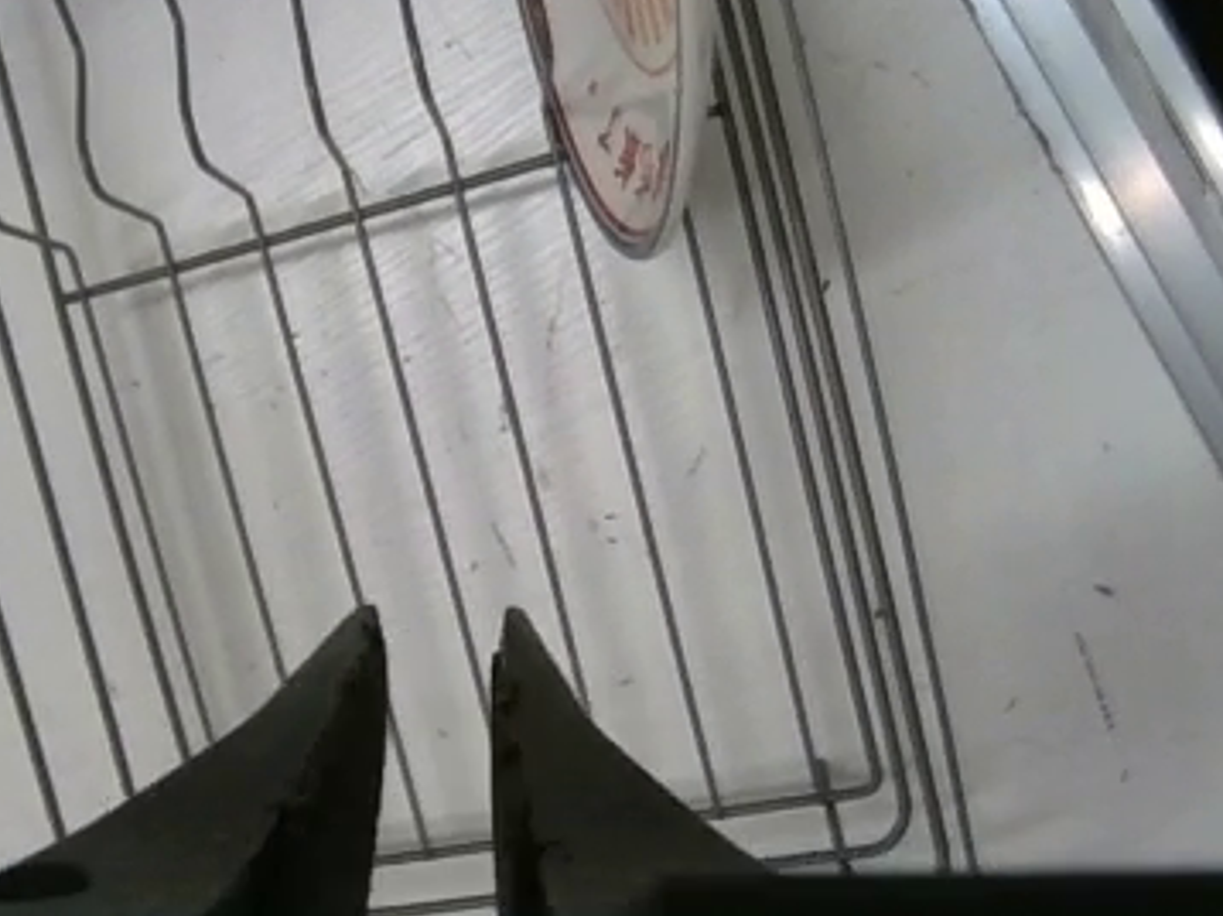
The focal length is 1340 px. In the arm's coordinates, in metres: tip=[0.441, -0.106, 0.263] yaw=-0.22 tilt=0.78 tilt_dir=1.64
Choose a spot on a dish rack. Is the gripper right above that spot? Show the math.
Dish rack: pixel (261, 316)
Spot straight below the gripper: (706, 426)
Gap right in the image ≈ -0.140 m
Gap up in the image ≈ 0.029 m
Image right, in the arm's axes = (cos(yaw), sin(yaw)) = (cos(-0.22), sin(-0.22)) = (0.976, -0.218)
Image up, in the arm's axes = (-sin(yaw), cos(yaw)) = (0.218, 0.976)
Move = gap right * image right + gap up * image up = -0.140 * (0.976, -0.218) + 0.029 * (0.218, 0.976) = (-0.130, 0.059) m
Target = tip + move = (0.441, -0.106) + (-0.130, 0.059) = (0.311, -0.047) m
Distance to move = sqrt((-0.130)^2 + 0.059^2) = 0.143 m
Lined up (within 0.02 m)? 0.143 >= 0.02, so no
